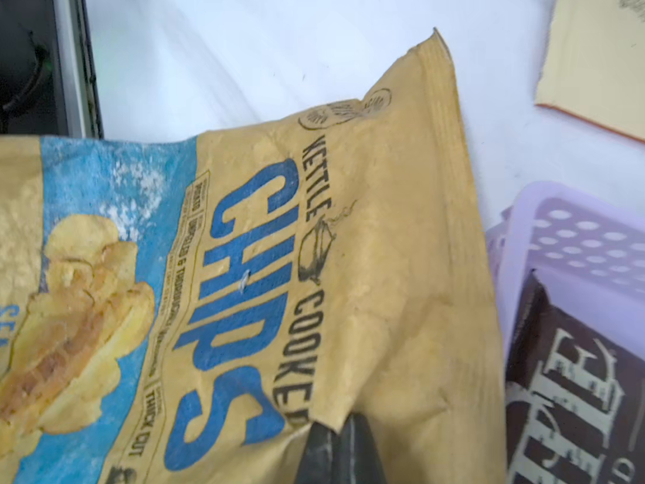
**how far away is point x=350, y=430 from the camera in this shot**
roughly 84 millimeters

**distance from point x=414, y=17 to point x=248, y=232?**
roughly 209 millimeters

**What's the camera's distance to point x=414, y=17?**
roughly 278 millimeters

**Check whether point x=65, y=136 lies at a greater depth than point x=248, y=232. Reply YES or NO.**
YES

